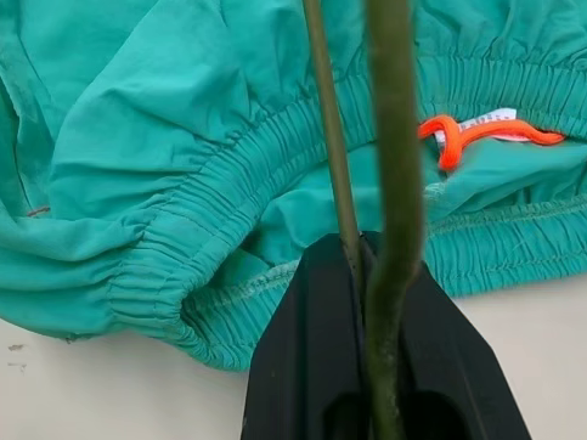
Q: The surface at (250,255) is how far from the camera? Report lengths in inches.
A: 4.8 in.
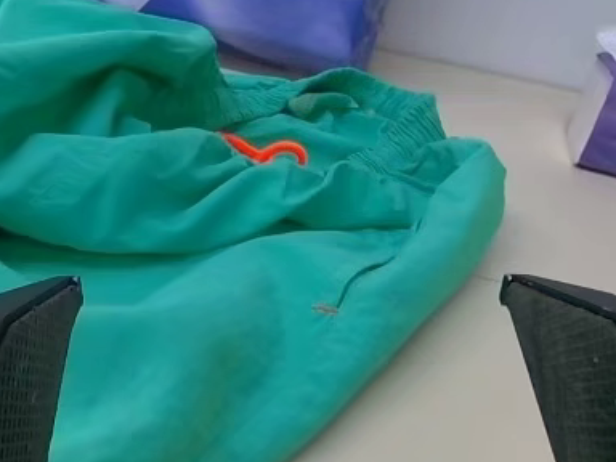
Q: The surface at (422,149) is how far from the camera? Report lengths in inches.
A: 14.0 in.
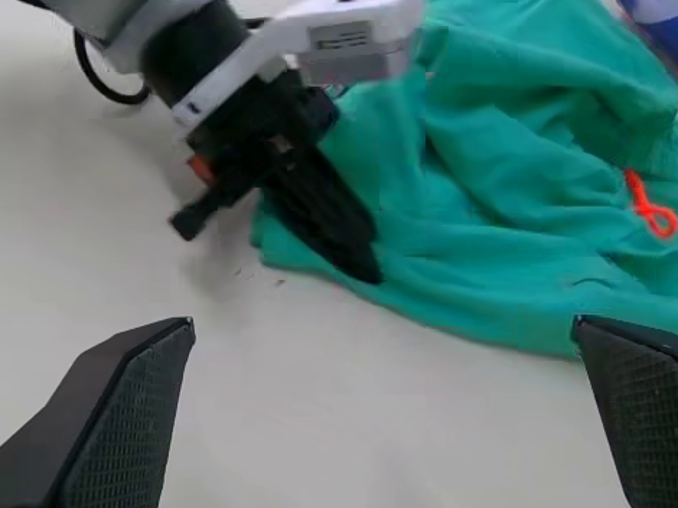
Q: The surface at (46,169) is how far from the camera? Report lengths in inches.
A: 9.3 in.
